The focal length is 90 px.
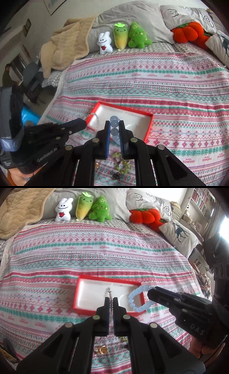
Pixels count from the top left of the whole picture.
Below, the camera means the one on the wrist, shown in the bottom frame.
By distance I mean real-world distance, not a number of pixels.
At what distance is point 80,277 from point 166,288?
0.344 m

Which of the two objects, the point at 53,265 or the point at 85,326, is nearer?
the point at 85,326

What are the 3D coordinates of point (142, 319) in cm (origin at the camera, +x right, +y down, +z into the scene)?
(9.6, 12.6, 23.7)

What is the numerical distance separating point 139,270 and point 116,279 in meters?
0.146

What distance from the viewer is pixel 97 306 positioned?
20.1 centimetres

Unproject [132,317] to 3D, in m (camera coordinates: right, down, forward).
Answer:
(0.020, 0.037, 0.075)

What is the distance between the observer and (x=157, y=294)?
116 mm

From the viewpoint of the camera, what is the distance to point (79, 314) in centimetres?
21.2

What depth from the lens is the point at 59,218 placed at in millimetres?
400

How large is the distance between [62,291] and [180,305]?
0.860 ft

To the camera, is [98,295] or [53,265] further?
[53,265]

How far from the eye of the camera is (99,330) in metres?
0.066

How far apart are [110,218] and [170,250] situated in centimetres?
46.1

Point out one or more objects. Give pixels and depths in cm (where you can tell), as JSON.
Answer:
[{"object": "orange pumpkin cushion", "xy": [144, 216], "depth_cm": 59.1}, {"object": "deer pillow", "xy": [179, 233], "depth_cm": 53.5}, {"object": "thin clear-bead chain", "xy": [110, 296]}, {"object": "pale blue bead bracelet", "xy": [134, 301]}]

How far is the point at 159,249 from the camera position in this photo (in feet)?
1.443

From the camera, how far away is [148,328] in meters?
0.064

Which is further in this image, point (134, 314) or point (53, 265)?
point (53, 265)

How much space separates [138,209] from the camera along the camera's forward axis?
63.0cm
